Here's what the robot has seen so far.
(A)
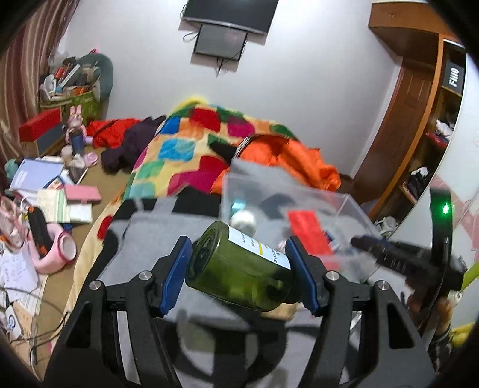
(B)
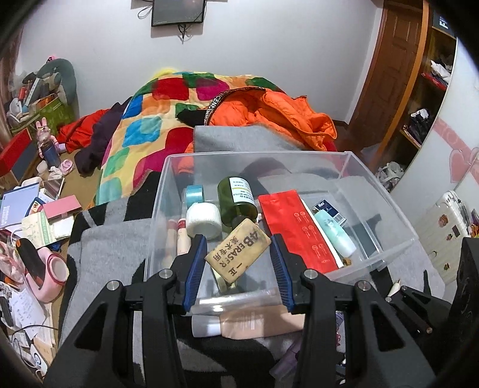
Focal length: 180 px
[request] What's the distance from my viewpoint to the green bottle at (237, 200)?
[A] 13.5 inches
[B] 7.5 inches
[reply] B
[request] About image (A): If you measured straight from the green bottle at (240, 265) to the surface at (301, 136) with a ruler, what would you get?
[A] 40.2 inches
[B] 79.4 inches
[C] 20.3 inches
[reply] B
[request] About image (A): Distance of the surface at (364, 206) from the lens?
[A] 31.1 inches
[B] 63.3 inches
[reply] B
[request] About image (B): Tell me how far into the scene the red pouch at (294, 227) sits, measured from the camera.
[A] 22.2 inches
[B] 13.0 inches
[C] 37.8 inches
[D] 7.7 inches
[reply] D
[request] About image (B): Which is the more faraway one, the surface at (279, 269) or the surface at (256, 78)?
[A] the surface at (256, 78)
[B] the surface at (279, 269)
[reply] A
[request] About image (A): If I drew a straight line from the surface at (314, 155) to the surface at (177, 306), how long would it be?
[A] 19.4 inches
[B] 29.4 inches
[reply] B
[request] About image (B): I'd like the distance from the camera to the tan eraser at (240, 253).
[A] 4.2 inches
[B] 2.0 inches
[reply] A
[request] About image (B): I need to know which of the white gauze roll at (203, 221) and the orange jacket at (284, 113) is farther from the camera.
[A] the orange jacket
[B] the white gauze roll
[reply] A
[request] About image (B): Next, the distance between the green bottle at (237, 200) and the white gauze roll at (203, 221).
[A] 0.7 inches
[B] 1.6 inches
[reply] B
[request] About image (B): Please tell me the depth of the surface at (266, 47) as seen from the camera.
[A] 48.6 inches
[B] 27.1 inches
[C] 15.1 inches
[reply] A
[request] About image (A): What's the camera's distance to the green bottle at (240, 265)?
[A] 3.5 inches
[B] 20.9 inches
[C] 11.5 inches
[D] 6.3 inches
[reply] A
